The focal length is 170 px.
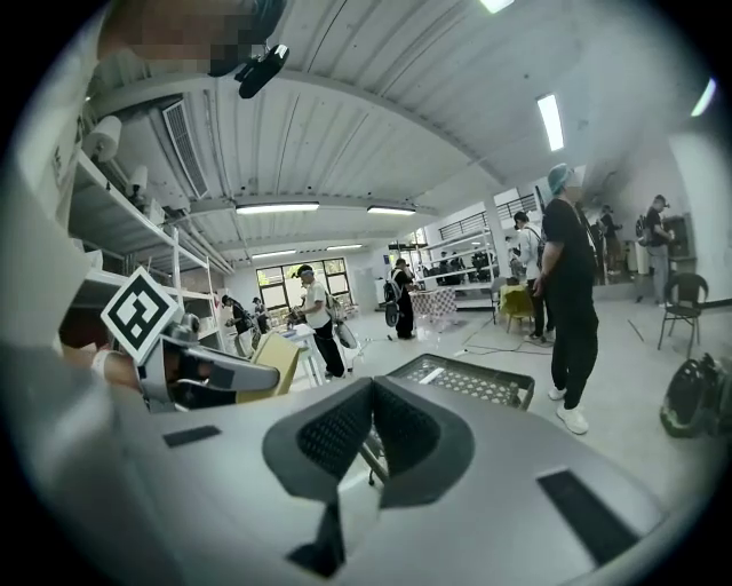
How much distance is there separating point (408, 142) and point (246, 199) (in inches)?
96.40

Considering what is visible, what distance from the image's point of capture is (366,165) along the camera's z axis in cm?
217.7

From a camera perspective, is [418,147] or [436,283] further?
[436,283]

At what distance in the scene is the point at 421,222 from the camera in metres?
4.634

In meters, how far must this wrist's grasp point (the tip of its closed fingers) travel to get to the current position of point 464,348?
2.526

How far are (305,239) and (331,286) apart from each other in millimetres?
1446

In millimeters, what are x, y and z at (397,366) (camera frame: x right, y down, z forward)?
(350, 1004, 2122)

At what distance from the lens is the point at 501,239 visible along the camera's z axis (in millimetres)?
3136

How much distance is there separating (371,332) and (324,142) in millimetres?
3454

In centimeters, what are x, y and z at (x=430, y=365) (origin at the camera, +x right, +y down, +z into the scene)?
(31.7, 40.1, 84.1)

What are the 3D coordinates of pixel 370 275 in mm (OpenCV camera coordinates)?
(-16, -429, 5079)

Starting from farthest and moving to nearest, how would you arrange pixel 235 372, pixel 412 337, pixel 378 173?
pixel 412 337, pixel 378 173, pixel 235 372

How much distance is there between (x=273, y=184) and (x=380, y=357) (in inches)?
118.72

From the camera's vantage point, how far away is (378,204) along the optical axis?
3273 millimetres

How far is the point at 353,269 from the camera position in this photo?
5.040 meters

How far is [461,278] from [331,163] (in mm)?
4323

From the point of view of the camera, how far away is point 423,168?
2404mm

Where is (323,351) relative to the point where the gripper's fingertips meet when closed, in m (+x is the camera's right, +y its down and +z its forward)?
(-0.568, 0.701, 1.876)

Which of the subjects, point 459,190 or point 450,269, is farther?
point 450,269

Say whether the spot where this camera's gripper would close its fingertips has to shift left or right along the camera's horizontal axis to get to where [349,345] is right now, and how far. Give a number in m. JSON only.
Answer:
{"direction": "left", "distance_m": 0.254}

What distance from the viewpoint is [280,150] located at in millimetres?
1540

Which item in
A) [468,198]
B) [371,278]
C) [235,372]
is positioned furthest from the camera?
[371,278]

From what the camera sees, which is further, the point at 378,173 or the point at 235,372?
the point at 378,173

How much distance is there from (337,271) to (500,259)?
13.528 feet

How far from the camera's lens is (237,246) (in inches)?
135.54

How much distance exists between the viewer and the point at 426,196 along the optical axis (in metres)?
3.372

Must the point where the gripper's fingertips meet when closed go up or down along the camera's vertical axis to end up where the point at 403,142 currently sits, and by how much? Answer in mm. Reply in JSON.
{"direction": "up", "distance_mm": 1932}
